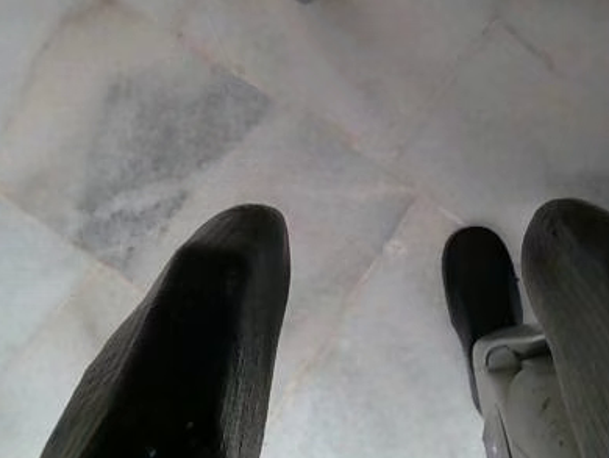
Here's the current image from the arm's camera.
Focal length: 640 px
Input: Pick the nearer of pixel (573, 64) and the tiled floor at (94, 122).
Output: pixel (573, 64)
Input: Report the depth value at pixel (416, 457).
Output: 26.2 inches
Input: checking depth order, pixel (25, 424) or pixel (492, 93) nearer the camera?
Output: pixel (492, 93)
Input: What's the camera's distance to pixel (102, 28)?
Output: 28.2 inches
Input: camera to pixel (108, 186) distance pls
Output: 28.4 inches
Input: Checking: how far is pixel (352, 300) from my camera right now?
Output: 26.6 inches
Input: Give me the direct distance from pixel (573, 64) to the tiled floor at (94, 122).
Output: 20.6 inches
